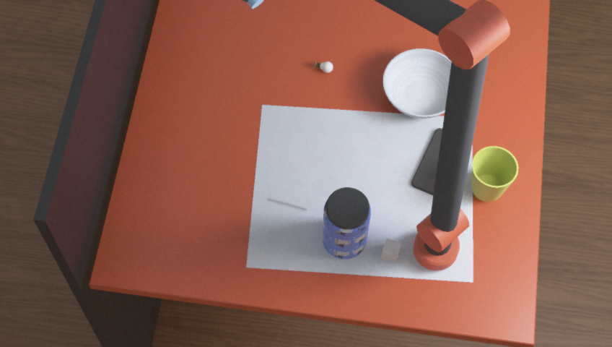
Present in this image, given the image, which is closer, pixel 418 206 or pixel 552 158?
pixel 418 206

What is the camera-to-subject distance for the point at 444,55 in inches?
85.66

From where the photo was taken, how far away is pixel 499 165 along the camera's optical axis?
81.66 inches

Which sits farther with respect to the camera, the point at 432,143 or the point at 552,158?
the point at 552,158

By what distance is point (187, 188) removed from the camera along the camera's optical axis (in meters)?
2.09

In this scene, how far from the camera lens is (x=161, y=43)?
2247 mm

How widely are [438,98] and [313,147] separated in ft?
0.93

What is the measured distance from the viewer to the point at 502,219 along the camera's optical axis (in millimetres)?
2070

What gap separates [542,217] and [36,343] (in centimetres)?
145.5

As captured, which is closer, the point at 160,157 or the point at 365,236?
the point at 365,236

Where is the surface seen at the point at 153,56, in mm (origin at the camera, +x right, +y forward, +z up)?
(-323, 2231, 247)

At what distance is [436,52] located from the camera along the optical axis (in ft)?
7.15

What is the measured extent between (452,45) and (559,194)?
1.74m

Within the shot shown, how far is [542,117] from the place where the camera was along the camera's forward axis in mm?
2174

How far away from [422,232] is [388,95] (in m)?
0.35

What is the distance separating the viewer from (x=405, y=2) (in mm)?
1467

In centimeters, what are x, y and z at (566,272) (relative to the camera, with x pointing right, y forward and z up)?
(72.9, 294.8, -27.7)
